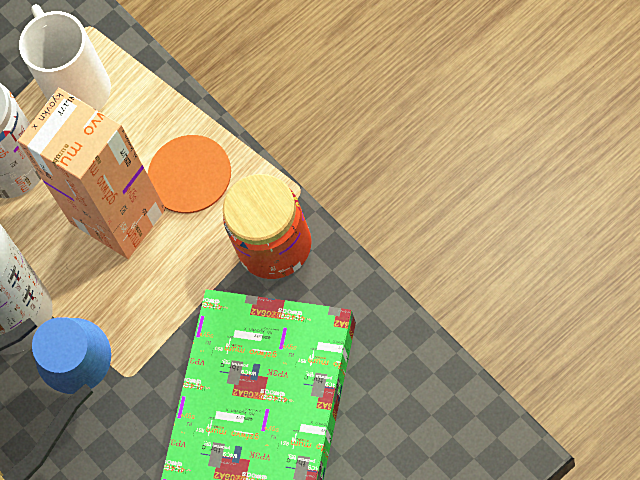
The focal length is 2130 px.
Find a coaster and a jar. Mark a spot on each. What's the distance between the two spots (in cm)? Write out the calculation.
Coaster: pixel (190, 173), depth ≈ 216.0 cm
Jar: pixel (266, 226), depth ≈ 201.9 cm
Offset in the image plane ≈ 9.7 cm
Depth offset = 216.0 - 201.9 = 14.1 cm
Distance = √(offset in the image plane² + depth offset²) = √(9.7² + 14.1²) = 17.1 cm
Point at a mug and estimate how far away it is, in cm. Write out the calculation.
Position in the image: (57, 49)
Opposite edges: (33, 75), (91, 44)
Size in the image = √((91 - 33)² + (75 - 44)²) = 66 px
Real size ≈ 6.6 cm
Distance from the camera = focal length · real size / size in the image = 2130 · 6.6 / 66 = 213.0 cm
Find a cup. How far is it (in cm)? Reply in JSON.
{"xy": [71, 354], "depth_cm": 193.7}
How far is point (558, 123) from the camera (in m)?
3.16
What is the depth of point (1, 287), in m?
1.99
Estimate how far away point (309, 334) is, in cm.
204.1
